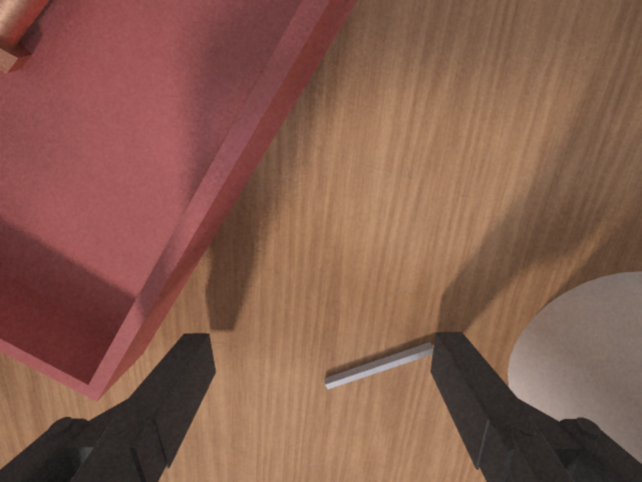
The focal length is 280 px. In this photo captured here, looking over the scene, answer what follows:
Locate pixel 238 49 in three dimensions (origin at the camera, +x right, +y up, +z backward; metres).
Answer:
(-0.026, 0.061, -0.088)

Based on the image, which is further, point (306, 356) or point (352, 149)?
point (306, 356)

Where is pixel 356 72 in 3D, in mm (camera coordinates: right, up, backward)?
(12, 56, -91)

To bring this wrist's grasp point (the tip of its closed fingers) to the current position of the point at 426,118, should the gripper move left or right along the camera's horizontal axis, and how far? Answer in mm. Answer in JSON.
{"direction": "right", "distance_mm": 36}

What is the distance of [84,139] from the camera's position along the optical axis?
0.320ft

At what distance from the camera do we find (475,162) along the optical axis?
0.098 metres

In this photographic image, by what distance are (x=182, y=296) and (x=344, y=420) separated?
3.76 inches

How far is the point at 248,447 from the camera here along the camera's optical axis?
140 mm

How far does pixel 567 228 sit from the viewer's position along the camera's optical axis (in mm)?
103

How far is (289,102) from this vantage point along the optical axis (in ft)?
0.288

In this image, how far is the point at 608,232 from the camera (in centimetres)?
10.3

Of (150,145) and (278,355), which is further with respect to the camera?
(278,355)

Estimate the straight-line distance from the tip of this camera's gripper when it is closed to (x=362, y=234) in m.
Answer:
0.050

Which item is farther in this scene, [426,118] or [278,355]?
[278,355]

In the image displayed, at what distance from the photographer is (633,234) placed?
10.3 cm

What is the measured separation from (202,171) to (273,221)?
0.031 metres

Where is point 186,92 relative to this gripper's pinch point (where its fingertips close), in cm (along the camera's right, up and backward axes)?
(-4.5, 9.4, 1.7)

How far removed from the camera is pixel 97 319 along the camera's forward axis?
0.119 m

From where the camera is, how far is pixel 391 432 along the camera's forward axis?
0.440 ft

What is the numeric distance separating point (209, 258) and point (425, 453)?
14.1 cm

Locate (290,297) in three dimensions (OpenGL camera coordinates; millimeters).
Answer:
(-13, -24, -116)

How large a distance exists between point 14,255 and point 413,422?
0.615 ft

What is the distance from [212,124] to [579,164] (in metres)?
0.129

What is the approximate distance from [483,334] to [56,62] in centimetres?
18.6
